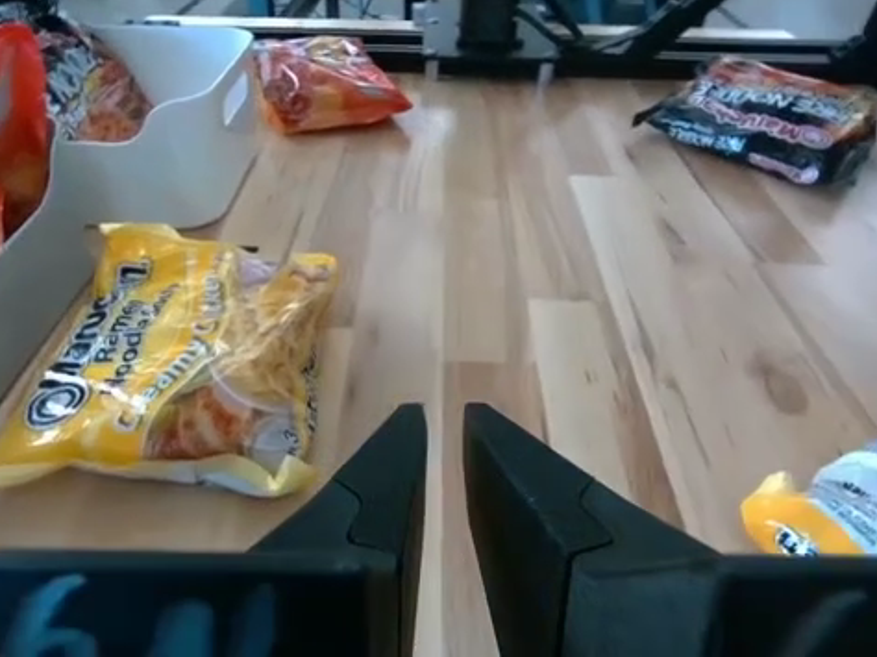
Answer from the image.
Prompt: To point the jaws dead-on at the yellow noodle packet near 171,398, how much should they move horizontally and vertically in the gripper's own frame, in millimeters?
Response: left: 88 millimetres and down: 39 millimetres

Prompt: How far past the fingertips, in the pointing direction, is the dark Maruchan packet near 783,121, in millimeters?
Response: ~346 millimetres

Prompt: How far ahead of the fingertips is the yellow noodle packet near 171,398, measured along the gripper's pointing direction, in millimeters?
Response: ~91 millimetres

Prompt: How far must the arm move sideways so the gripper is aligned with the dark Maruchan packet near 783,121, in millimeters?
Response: right: 262 millimetres

